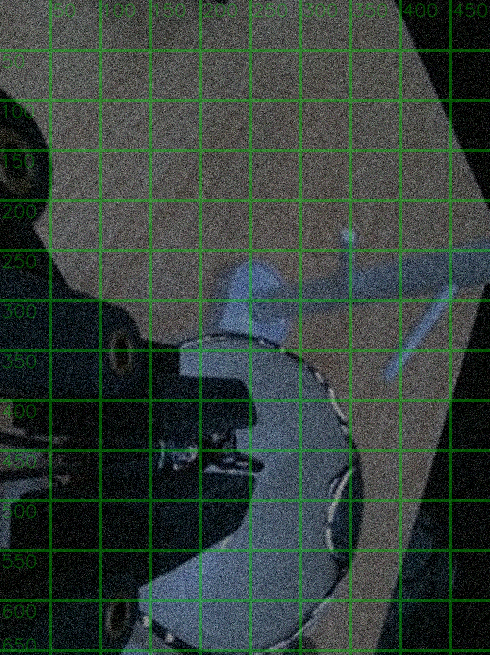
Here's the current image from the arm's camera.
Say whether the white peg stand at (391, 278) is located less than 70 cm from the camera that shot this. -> yes
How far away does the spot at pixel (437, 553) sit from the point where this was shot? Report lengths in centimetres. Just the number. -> 176.9
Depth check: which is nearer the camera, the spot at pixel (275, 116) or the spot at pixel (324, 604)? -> spot at pixel (324, 604)
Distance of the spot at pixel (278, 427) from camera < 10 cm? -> no
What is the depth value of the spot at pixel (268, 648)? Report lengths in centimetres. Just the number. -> 20.1
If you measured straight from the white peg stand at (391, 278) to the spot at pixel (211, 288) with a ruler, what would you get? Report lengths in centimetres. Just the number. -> 11.2
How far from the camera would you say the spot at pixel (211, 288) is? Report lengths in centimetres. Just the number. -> 34.7
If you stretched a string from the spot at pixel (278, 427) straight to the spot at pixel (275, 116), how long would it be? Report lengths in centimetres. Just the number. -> 24.0
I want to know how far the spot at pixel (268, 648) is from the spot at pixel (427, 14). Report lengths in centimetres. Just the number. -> 81.8
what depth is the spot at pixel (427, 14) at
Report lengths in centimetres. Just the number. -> 78.8
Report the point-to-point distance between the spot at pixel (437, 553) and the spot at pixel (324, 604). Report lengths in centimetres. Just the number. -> 177.8
